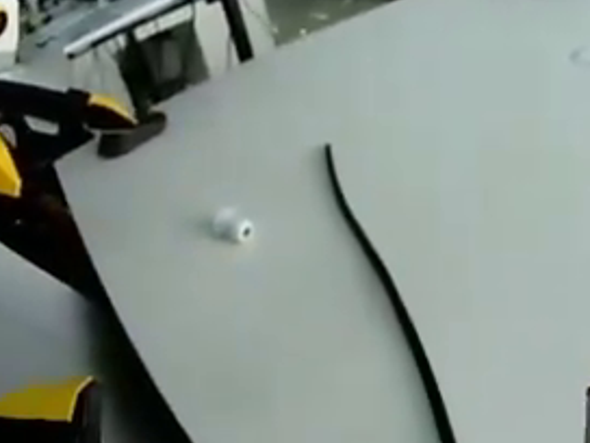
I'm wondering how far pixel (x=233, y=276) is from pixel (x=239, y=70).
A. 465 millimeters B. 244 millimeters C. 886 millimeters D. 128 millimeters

A

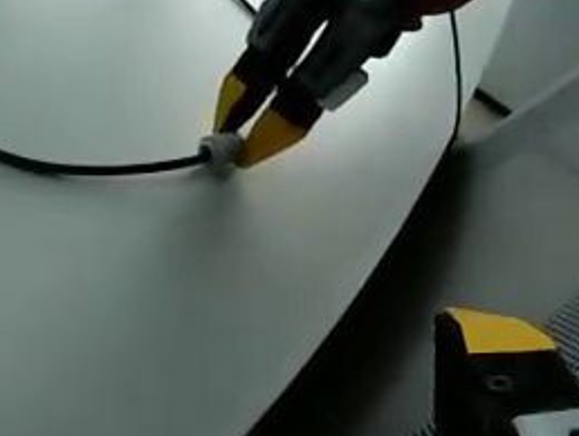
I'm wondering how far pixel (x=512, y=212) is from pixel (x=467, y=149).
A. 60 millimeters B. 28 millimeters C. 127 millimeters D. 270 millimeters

C

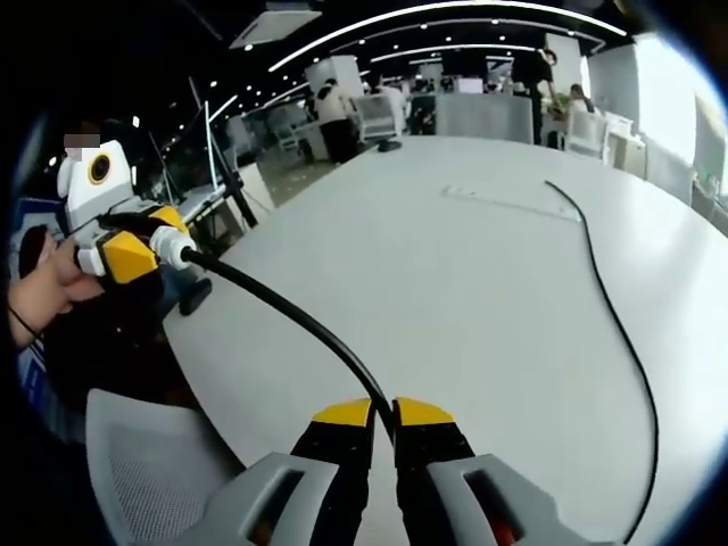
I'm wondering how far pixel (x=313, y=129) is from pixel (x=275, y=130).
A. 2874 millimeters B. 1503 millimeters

B

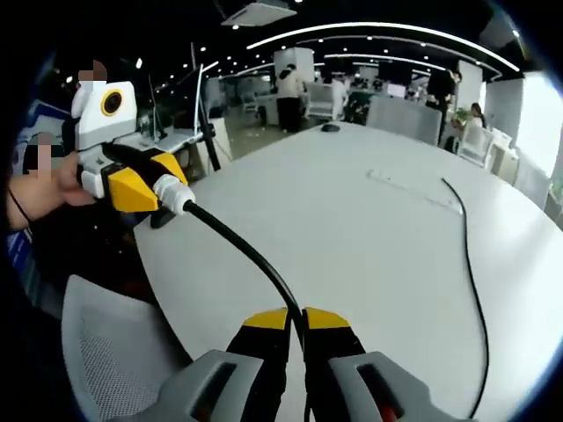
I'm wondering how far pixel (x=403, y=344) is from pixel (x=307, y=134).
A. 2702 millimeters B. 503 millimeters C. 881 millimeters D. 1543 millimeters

C

